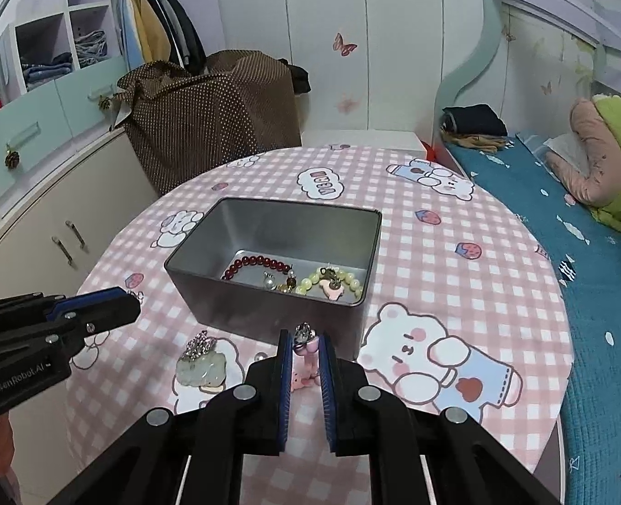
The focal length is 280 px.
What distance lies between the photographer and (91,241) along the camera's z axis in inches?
27.29

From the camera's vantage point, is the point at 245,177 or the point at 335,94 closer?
the point at 245,177

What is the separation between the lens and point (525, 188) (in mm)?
878

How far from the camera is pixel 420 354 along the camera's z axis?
0.627 feet

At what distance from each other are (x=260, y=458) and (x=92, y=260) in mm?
868

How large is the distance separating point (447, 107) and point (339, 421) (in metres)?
1.574

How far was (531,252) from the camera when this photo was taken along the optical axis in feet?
0.837

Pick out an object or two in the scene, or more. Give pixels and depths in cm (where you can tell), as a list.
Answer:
- pale jade pendant [203,369]: 18.8 cm
- bed [612,291]
- pale pink charm [306,348]: 13.0 cm

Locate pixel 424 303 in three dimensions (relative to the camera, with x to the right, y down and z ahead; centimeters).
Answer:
(9.8, 4.2, 22.6)

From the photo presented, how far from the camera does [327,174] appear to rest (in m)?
0.408

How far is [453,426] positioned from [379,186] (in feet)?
1.146

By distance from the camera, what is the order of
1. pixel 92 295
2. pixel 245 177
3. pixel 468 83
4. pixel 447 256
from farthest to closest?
pixel 468 83, pixel 245 177, pixel 447 256, pixel 92 295

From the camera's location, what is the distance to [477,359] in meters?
0.179

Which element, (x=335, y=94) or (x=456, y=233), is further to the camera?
(x=335, y=94)

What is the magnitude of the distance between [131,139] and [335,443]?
1123mm

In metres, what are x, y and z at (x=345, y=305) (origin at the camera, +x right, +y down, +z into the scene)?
(0.019, 0.028, 0.150)

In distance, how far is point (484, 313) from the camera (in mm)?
208

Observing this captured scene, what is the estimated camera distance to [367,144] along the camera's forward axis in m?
1.299
